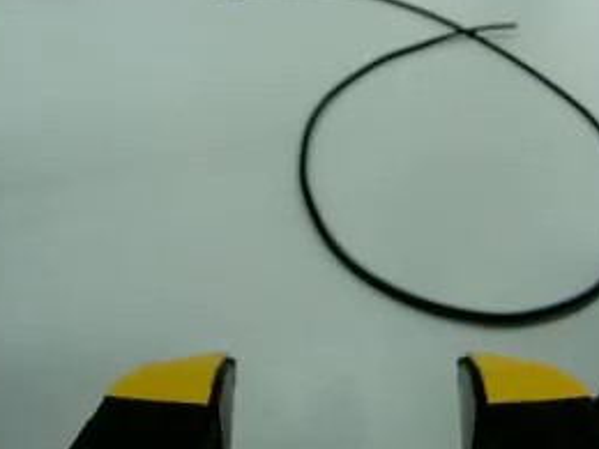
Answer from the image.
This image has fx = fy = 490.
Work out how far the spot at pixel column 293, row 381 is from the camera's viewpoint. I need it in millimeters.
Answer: 245
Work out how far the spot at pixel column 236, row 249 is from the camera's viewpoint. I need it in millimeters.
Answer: 300
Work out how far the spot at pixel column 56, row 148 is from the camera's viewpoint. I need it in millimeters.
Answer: 352
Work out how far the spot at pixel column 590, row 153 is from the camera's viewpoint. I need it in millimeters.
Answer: 377
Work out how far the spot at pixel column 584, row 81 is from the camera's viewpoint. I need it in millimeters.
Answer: 462
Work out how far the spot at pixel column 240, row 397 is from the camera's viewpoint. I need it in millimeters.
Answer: 237
